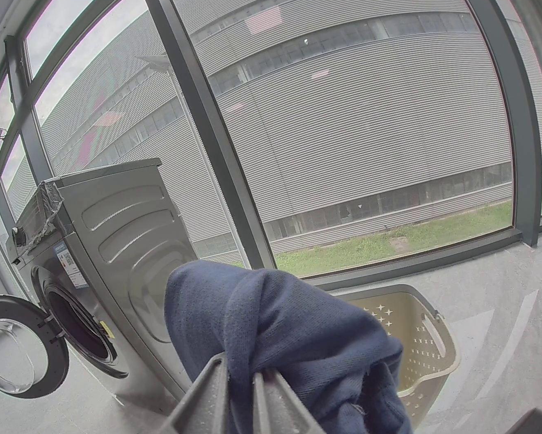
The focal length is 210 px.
1. Estimate the camera's range to point (145, 125). (in cm)
Roughly 97 cm
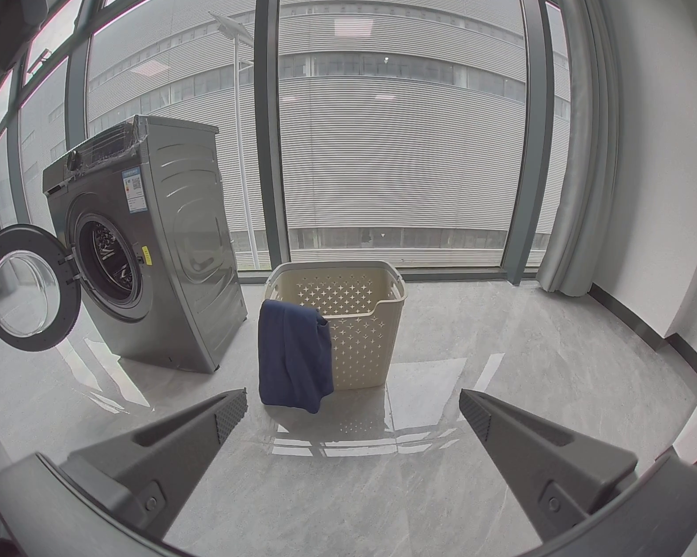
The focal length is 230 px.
2. Estimate the camera's range to point (447, 197). (in cm)
Roughly 123 cm
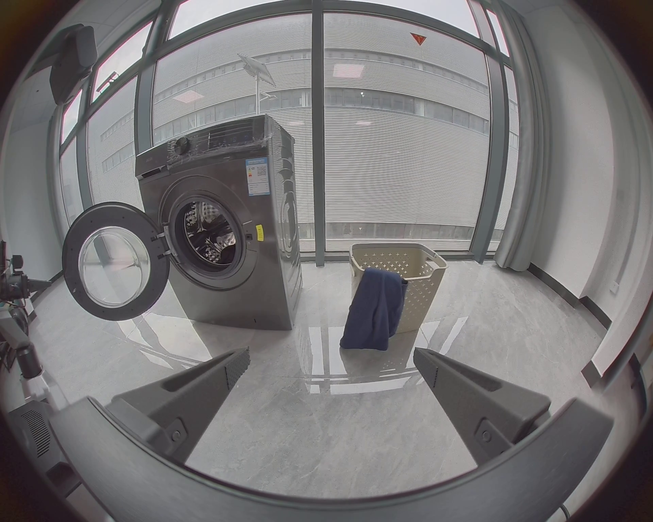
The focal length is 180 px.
3. Estimate the camera's range to the basket at (408, 268). (in cm)
Roughly 85 cm
